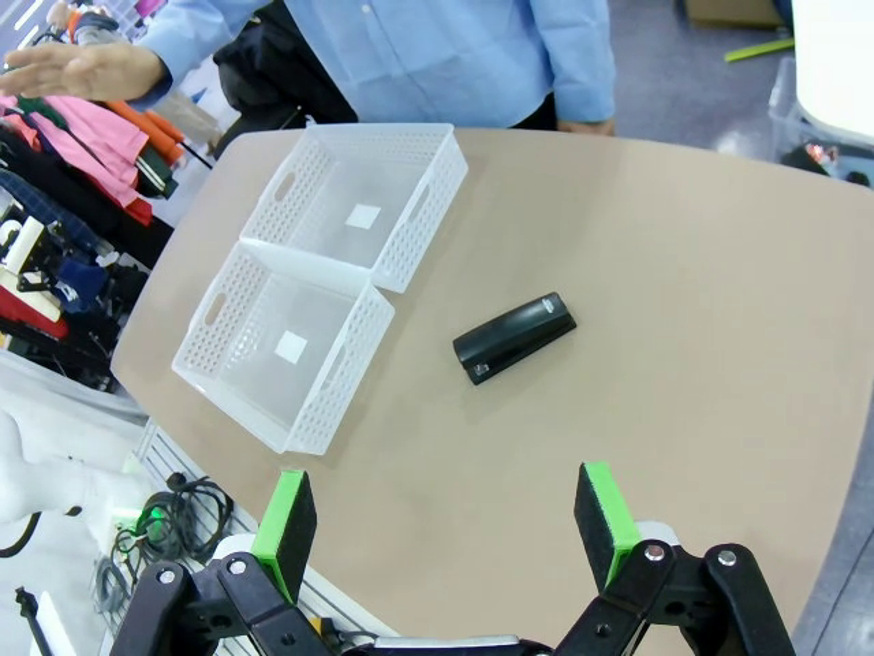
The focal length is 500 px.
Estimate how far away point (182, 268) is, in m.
0.889
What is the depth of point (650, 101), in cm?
163.0
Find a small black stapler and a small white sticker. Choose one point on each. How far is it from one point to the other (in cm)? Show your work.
Small black stapler: at (505, 340), depth: about 45.7 cm
Small white sticker: at (362, 217), depth: about 67.9 cm
Difference across the image: about 24.1 cm
Depth difference = 67.9 - 45.7 = 22.2 cm
Distance = sqrt(difference across the image^2 + depth difference^2) = sqrt(24.1^2 + 22.2^2) = 32.8 cm
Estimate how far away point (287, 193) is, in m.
0.718
